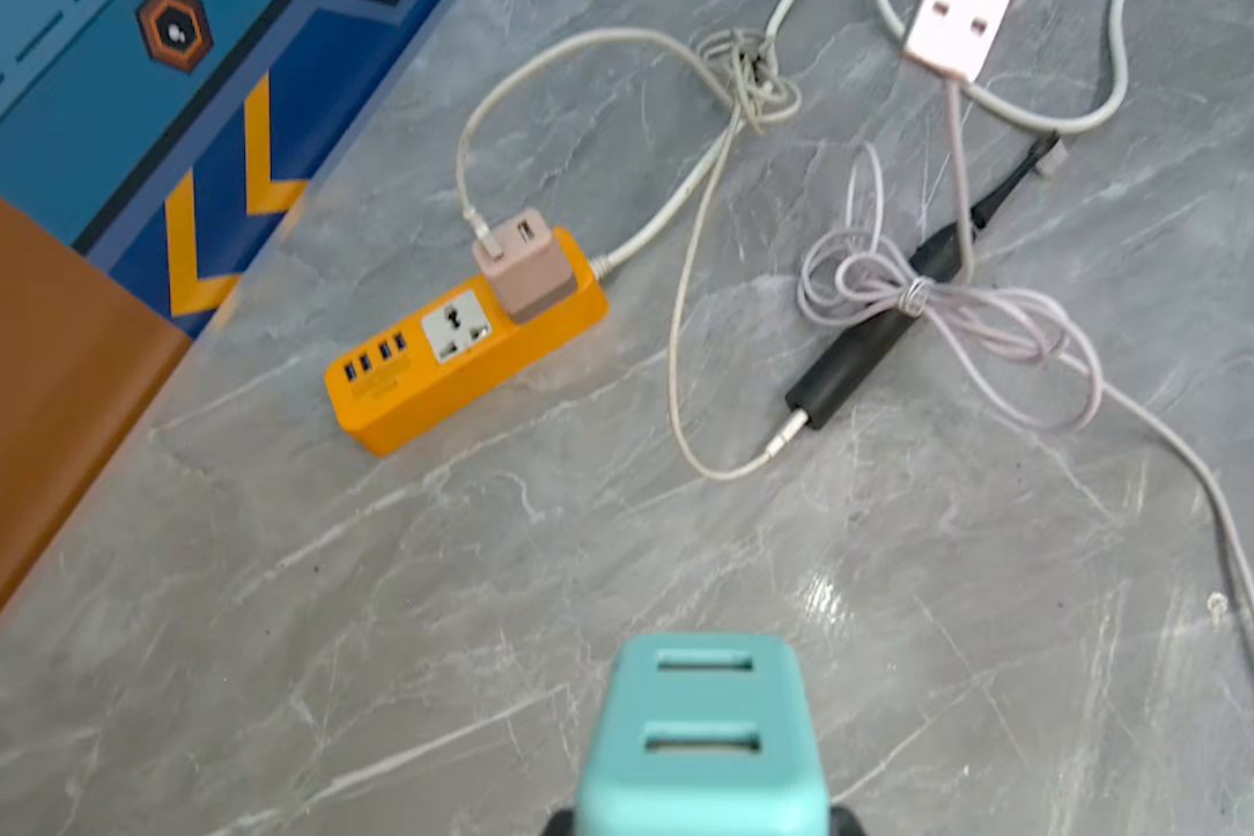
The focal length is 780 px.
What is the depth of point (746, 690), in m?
0.095
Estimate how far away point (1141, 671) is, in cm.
33.1
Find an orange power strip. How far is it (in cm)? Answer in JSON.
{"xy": [456, 347], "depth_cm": 43.1}
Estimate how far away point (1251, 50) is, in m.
0.457
